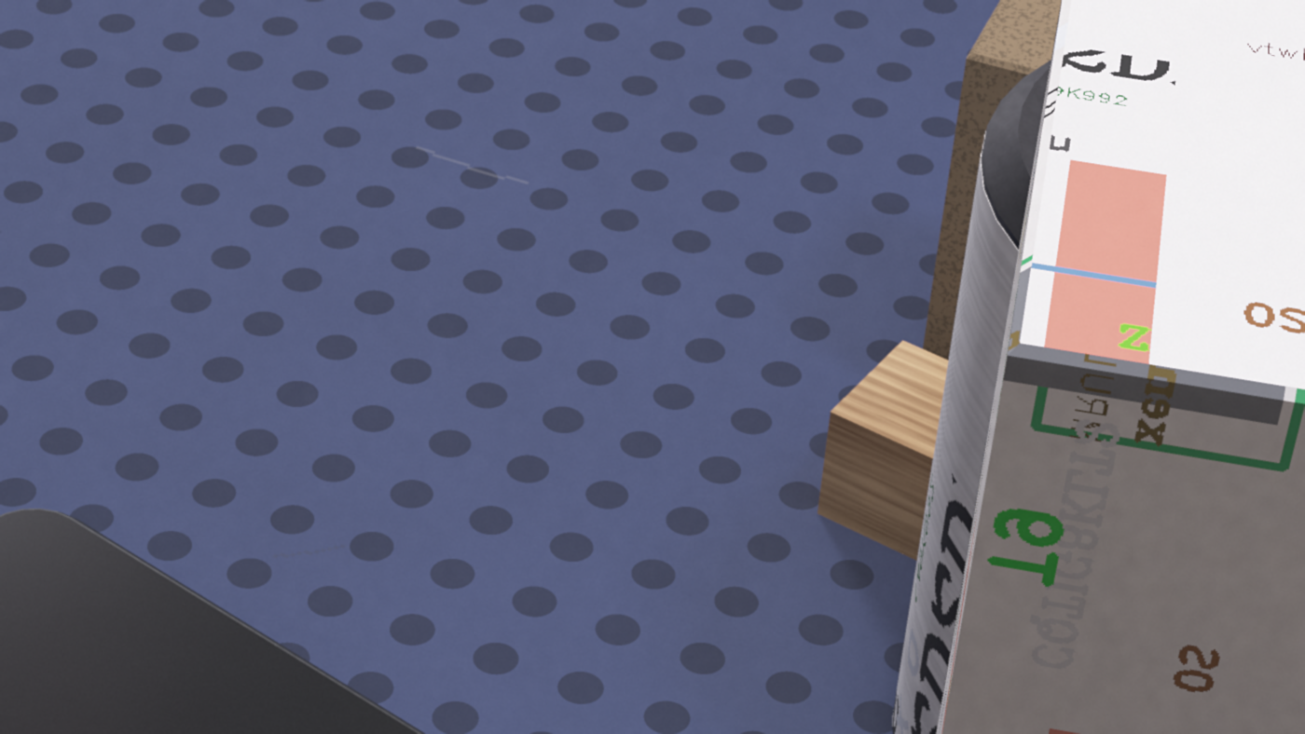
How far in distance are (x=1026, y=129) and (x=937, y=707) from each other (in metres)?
0.09

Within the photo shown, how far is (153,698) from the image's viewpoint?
0.44m

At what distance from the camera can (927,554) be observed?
1.373 ft

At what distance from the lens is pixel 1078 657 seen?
0.26 metres

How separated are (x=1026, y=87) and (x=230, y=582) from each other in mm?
153

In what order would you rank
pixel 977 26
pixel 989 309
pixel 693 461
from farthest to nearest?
pixel 977 26 → pixel 693 461 → pixel 989 309

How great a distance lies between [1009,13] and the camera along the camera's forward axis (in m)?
0.48

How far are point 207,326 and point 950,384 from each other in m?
0.16

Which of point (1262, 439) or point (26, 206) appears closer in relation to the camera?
point (1262, 439)

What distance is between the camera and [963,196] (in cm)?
48.3

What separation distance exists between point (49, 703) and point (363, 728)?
0.04 m

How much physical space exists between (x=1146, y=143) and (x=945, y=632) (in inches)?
6.43

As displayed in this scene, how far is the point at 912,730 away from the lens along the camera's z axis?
43.2cm

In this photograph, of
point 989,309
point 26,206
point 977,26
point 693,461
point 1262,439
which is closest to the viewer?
point 1262,439

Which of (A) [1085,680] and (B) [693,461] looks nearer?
(A) [1085,680]

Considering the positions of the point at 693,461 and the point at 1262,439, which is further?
the point at 693,461

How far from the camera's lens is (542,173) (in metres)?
0.56

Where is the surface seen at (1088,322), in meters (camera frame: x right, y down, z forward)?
(0.034, -0.003, 0.240)

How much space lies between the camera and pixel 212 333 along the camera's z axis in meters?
0.52

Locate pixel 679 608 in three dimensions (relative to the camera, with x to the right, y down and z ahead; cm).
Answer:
(0.4, 3.7, 47.1)

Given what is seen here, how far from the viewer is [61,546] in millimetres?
462

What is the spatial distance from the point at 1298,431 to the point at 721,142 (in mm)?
340

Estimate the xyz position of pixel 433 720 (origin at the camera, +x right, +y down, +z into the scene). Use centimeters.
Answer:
(-3.2, 5.2, 44.9)
